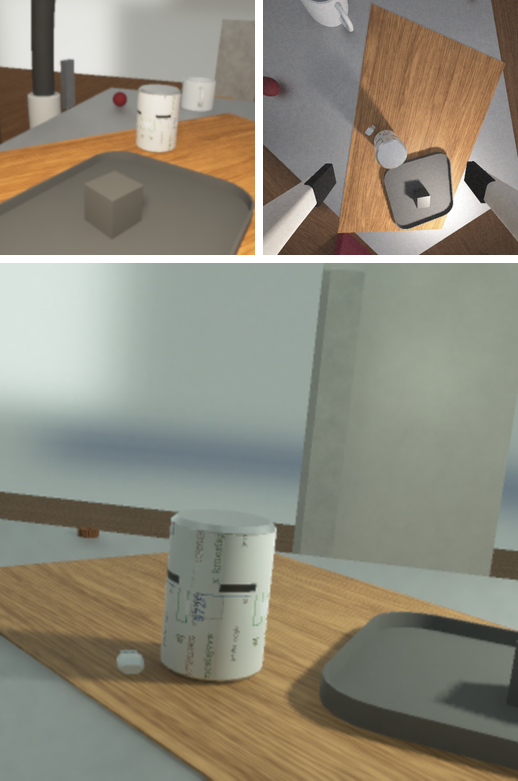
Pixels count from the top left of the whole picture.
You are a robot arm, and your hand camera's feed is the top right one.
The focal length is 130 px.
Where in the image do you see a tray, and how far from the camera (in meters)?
(418, 177), 0.447 meters

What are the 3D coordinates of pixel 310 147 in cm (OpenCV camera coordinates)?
(-21.6, 6.1, 38.2)

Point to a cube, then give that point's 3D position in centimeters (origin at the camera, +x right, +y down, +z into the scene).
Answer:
(421, 198), at (10.6, 24.0, 41.1)

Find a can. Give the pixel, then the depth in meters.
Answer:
(389, 150), 0.298 meters

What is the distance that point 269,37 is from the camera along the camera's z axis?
0.33 metres

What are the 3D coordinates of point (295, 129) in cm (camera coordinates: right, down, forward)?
(-24.2, 1.1, 36.9)

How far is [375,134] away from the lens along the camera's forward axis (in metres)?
0.40

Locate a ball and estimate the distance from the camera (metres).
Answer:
(267, 86), 0.312 metres

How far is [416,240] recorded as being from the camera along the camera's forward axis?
0.51 metres

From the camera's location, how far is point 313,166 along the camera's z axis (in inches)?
15.45

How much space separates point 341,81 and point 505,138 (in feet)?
1.98

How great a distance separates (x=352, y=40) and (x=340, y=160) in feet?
1.02

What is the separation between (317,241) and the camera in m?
1.17

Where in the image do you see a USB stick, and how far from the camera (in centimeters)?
(370, 130), 38.7 centimeters

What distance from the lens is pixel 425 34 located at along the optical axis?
372 mm

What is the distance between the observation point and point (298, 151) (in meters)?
0.38

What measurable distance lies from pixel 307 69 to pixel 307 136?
0.546 ft

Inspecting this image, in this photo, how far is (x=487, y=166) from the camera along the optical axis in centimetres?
49.3
